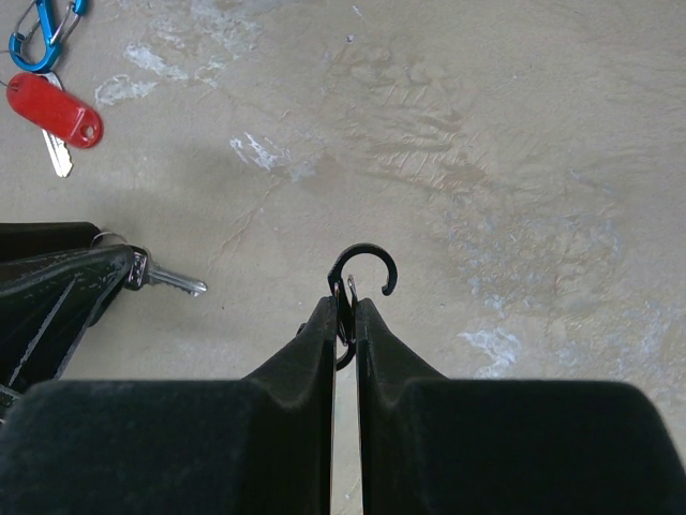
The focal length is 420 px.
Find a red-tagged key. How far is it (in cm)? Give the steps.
Location: (41, 102)
Edges: (44, 128), (65, 92)
Apparent size = √((65 - 44)² + (128 - 92)²) = 42 px
True size ≈ 2.2 cm
Distance = focal length × true size / apparent size = 420 × 2.2 / 42 = 22.0 cm
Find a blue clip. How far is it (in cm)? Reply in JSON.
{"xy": [54, 34], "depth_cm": 20.5}
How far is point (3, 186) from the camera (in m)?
0.22
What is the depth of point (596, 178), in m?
0.21
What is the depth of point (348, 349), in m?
0.14
